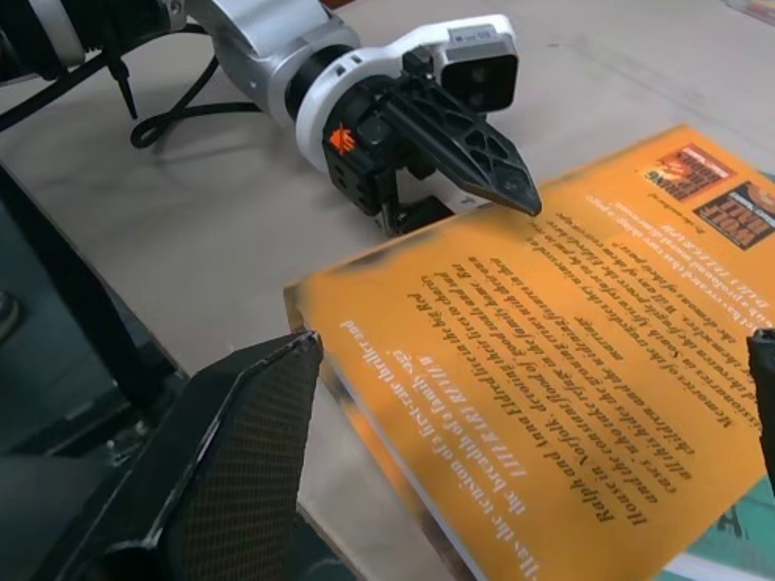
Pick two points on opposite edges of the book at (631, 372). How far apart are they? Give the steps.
Real size ≈ 15.4 cm
Edges: (485, 208), (741, 495)
Size in pixels = √((741 − 485)² + (495 − 208)²) = 385 px
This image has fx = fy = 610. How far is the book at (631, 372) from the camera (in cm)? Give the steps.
Depth = focal length × real size / size in pixels = 610 × 15.4 / 385 = 24.4 cm
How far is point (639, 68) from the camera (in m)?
0.492
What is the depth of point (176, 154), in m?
0.366
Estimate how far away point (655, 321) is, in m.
0.246
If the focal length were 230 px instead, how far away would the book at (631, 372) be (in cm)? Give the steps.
Depth = focal length × real size / size in pixels = 230 × 15.4 / 385 = 9.2 cm
